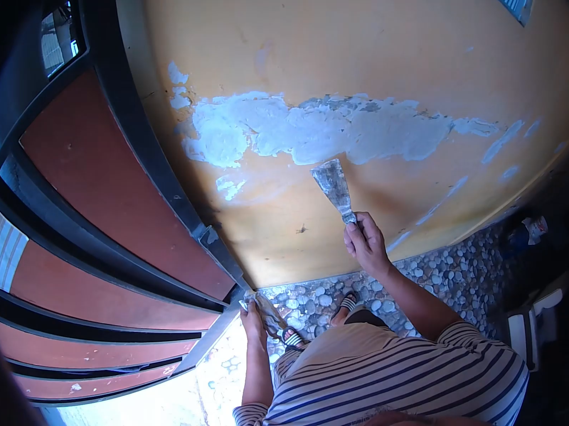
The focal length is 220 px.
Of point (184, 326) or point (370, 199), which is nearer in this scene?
point (370, 199)

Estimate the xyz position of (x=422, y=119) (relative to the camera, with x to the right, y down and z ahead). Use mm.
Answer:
(238, -166, 302)

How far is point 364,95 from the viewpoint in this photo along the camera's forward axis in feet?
0.858

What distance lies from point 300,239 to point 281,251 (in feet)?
0.432

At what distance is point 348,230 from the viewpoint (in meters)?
0.385

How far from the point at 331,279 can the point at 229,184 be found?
125.6 centimetres

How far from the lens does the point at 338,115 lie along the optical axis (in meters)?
0.295

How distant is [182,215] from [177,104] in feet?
0.609

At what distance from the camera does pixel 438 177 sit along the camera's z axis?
480 mm

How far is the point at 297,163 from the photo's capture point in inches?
15.10

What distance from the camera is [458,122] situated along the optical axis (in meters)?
0.303

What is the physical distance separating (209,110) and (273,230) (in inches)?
16.98

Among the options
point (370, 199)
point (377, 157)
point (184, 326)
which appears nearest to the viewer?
point (377, 157)

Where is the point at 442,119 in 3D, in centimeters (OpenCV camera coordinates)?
(28.8, -17.6, 30.0)

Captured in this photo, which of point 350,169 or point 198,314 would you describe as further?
point 198,314

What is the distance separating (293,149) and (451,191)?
0.581 m

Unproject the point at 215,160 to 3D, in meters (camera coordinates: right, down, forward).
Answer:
(-0.116, -0.087, 0.345)

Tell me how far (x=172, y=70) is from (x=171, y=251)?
0.313 metres

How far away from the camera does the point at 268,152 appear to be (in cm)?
35.2

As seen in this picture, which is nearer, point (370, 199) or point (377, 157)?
point (377, 157)

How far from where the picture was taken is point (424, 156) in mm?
395

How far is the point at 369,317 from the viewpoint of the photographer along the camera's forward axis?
787 mm

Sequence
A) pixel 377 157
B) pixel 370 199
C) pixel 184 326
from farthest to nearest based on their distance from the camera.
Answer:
pixel 184 326
pixel 370 199
pixel 377 157
